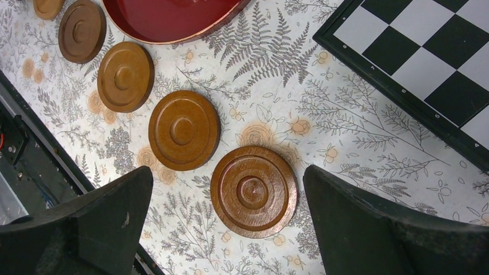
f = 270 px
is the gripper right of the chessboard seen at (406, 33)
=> no
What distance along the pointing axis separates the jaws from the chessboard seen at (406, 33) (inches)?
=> 6.0
